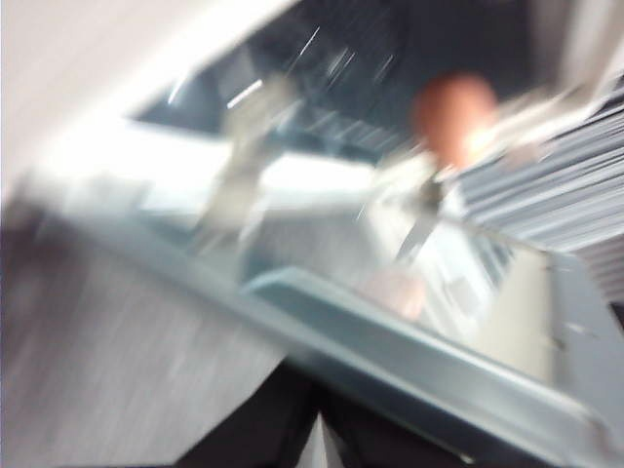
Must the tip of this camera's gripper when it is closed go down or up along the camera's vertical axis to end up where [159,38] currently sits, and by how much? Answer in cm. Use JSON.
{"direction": "up", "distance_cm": 6.9}

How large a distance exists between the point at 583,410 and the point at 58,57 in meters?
0.132

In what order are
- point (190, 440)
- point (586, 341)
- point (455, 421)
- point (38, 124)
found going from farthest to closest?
point (190, 440) → point (586, 341) → point (38, 124) → point (455, 421)

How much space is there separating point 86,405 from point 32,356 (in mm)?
27

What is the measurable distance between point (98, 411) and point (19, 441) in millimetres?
29

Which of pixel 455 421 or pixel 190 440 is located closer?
pixel 455 421

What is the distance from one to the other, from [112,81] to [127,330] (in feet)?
0.414

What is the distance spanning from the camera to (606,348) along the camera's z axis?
0.560 ft

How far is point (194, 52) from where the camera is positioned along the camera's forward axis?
9.6 centimetres

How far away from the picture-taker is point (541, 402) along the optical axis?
0.091 m

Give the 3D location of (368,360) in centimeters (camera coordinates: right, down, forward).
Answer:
(1.0, 2.7, 9.4)

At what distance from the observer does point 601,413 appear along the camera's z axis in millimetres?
127

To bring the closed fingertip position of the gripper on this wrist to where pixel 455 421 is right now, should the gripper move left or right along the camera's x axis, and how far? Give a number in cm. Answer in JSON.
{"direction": "right", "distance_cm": 2.4}

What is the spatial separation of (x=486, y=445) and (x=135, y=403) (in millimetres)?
152

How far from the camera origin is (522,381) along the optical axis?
9.4 centimetres

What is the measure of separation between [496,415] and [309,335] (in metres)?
0.041

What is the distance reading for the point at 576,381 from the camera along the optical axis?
0.479 ft

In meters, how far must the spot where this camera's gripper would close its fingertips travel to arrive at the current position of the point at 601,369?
0.102

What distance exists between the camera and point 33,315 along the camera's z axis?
0.159m

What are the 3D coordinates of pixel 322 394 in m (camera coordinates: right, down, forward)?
(0.001, 0.034, 0.094)

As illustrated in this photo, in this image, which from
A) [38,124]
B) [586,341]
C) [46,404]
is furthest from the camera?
[586,341]

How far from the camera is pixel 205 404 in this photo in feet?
0.703

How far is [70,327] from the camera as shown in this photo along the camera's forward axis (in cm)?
17.0

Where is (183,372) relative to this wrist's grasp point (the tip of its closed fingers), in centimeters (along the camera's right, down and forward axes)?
(-6.5, 3.6, 8.7)

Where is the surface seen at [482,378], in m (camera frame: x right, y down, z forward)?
(0.034, 0.030, 0.093)

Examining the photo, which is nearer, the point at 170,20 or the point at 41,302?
the point at 170,20

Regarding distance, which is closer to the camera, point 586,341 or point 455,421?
point 455,421
